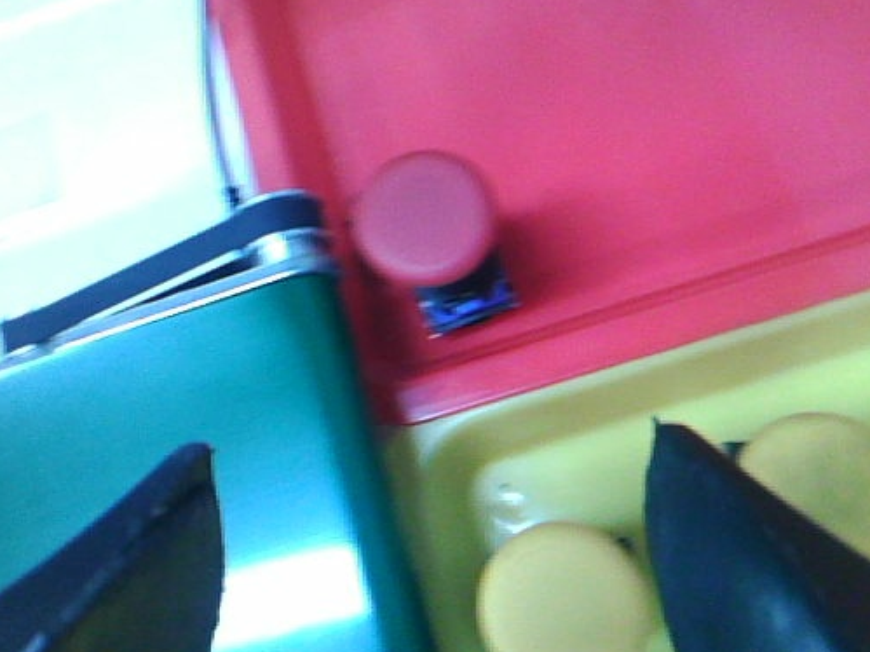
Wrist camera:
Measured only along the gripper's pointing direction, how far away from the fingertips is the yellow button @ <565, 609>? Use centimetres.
5.6 centimetres
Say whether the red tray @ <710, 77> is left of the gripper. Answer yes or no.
no
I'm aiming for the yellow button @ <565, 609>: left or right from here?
right
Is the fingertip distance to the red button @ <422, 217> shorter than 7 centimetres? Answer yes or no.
no
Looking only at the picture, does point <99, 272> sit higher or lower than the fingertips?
higher
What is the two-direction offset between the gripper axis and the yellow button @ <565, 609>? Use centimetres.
2.8 centimetres to the right and 6.8 centimetres down
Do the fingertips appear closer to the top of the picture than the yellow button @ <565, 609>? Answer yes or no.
yes
